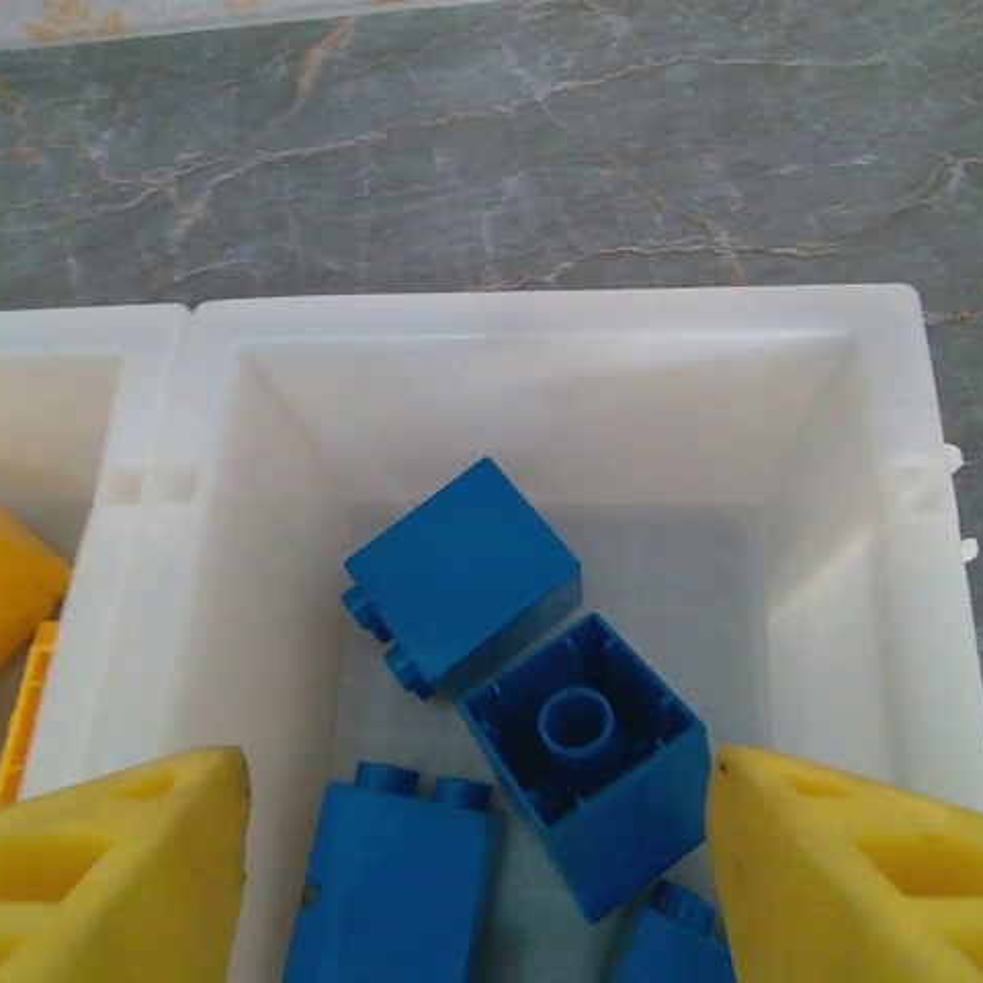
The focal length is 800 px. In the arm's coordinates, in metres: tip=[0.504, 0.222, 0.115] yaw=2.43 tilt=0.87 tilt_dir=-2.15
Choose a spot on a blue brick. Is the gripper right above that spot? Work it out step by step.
Blue brick: at (398, 879)
Spot straight below the gripper: (527, 801)
Error right in the image ≈ -0.024 m
Error up in the image ≈ -0.013 m
Image right, in the arm's axes = (cos(yaw), sin(yaw)) = (cos(2.43), sin(2.43)) = (-0.757, 0.653)
Image up, in the arm's axes = (-sin(yaw), cos(yaw)) = (-0.653, -0.757)
Move = error right × image right + error up × image up = -0.024 × (-0.757, 0.653) + (-0.013) × (-0.653, -0.757) = (0.027, -0.006) m
Goal = tip + move = (0.504, 0.222) + (0.027, -0.006) = (0.531, 0.216) m
Distance to move = √(0.027² + (-0.006)²) = 0.028 m
Lined up (within 0.02 m)? 0.028 ≥ 0.02, so no
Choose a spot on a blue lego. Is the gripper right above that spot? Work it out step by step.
Blue lego: at (629, 746)
Spot straight below the gripper: (527, 801)
Error right in the image ≈ 0.018 m
Error up in the image ≈ 0.009 m
Image right, in the arm's axes = (cos(yaw), sin(yaw)) = (cos(2.43), sin(2.43)) = (-0.757, 0.653)
Image up, in the arm's axes = (-sin(yaw), cos(yaw)) = (-0.653, -0.757)
Move = error right × image right + error up × image up = 0.018 × (-0.757, 0.653) + 0.009 × (-0.653, -0.757) = (-0.020, 0.005) m
Goal = tip + move = (0.504, 0.222) + (-0.020, 0.005) = (0.484, 0.227) m
Distance to move = √((-0.020)² + 0.005²) = 0.021 m
Lined up (within 0.02 m)? 0.021 ≥ 0.02, so no
